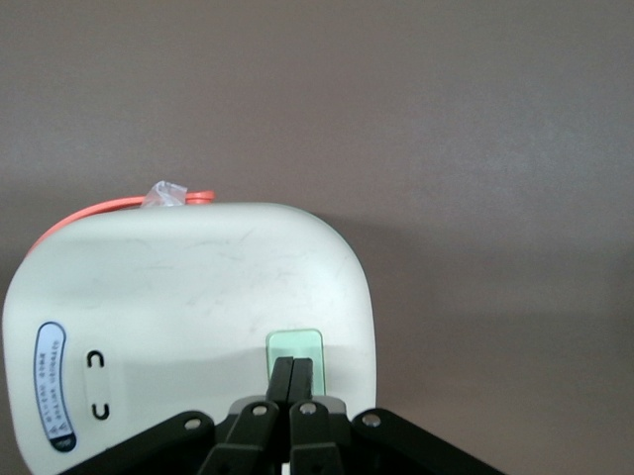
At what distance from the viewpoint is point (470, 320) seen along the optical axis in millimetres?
359

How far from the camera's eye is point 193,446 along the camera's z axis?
3.78 inches

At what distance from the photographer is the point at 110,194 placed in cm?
35.5

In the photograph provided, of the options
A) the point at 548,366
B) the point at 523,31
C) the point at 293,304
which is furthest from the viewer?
the point at 548,366

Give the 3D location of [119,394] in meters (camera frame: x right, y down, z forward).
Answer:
(-0.097, 0.075, 0.182)

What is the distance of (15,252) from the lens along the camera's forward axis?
0.359 m

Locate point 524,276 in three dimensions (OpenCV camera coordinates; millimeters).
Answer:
(190, 36, 356)

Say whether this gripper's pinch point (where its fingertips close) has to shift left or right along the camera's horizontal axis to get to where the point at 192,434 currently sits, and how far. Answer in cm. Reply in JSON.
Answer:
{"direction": "left", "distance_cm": 2.4}

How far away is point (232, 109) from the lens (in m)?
0.348

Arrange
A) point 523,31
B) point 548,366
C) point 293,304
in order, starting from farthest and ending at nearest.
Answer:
point 548,366 > point 523,31 > point 293,304

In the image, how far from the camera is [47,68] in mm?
347

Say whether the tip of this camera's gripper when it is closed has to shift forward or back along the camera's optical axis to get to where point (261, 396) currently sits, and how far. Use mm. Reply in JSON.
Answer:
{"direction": "back", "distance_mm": 26}

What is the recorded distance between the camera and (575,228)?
35.1cm

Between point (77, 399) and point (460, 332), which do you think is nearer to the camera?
point (77, 399)

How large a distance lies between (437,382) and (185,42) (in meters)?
0.395

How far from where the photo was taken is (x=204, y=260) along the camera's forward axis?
6.94 inches

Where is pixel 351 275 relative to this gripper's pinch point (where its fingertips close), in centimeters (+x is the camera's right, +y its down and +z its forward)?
(2.4, -3.5, 3.0)

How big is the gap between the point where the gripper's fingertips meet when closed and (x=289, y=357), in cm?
1.0

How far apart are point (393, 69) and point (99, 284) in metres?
0.294

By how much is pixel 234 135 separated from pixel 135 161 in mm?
96

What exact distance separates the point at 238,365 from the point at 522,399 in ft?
1.026

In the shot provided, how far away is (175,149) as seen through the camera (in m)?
0.351

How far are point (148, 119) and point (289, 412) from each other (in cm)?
32.3

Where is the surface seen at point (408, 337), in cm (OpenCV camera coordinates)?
(8.3, 9.5, 36.2)

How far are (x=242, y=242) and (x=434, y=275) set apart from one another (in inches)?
9.14

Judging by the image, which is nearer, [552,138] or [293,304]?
[293,304]
